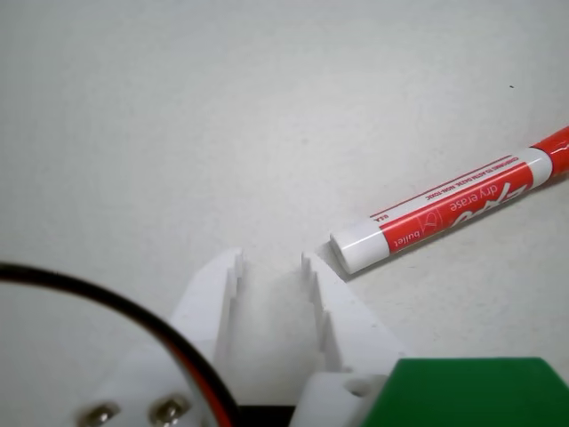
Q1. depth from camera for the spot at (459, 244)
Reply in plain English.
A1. 13.4 centimeters or so.

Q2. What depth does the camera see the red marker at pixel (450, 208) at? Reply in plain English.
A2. 12.2 centimeters or so.

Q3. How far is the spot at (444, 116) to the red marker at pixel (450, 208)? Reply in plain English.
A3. roughly 4.7 centimeters

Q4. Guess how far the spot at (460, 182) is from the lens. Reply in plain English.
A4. The depth is 12.5 centimeters.

